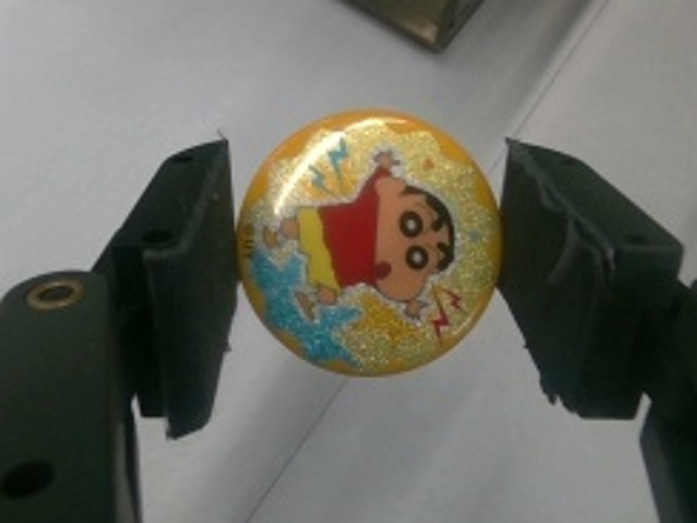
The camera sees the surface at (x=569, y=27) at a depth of 7.9 in.
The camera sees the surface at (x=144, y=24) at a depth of 7.5 in.
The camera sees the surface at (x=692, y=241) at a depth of 7.1 in.
